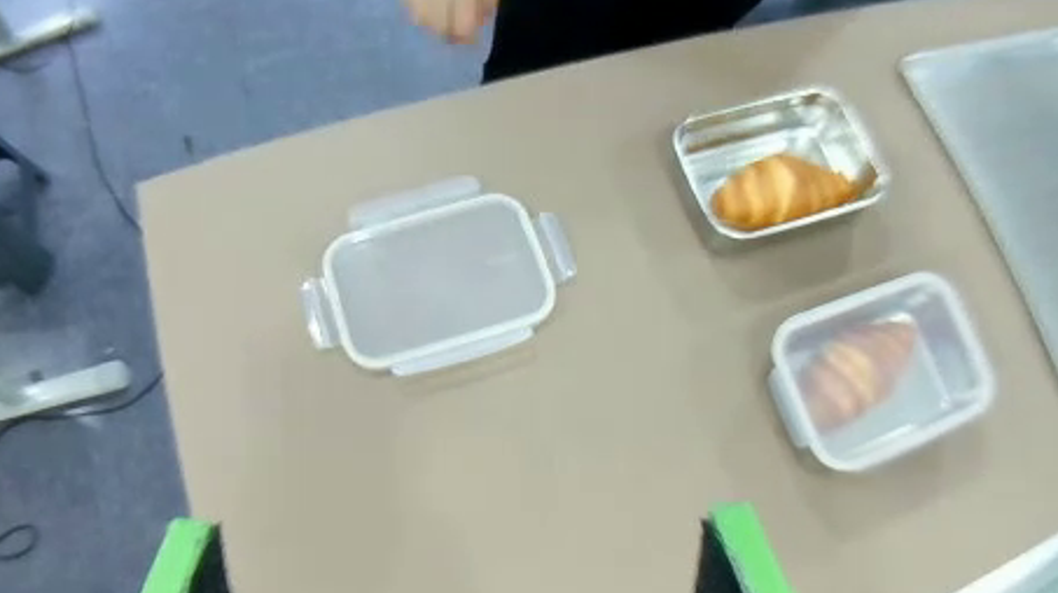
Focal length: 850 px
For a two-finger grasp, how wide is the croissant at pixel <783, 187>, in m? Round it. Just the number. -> 0.06
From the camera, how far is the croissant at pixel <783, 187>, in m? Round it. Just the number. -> 0.71
